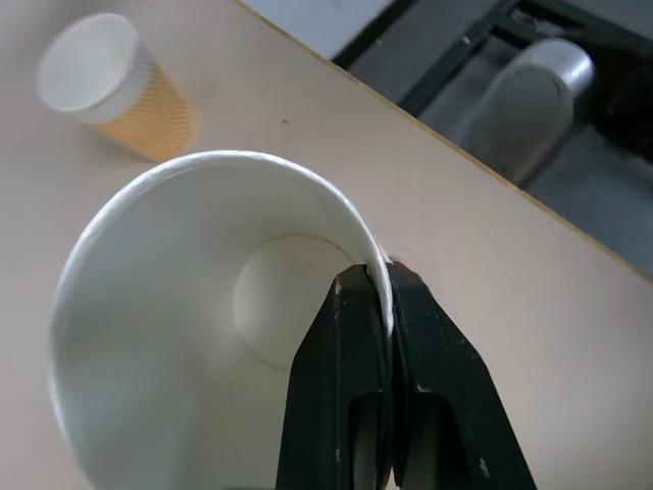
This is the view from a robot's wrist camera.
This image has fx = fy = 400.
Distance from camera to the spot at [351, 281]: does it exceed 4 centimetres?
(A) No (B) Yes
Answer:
(B)
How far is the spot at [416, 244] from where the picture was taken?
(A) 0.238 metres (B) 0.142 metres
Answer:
(A)
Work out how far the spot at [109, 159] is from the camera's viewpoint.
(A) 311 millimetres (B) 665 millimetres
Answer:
(A)
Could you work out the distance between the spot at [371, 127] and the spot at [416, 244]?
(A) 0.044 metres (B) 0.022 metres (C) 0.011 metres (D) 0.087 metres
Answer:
(D)
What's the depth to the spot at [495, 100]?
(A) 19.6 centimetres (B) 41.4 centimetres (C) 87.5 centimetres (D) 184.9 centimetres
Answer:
(B)
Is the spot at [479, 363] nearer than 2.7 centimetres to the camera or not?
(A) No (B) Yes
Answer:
(A)
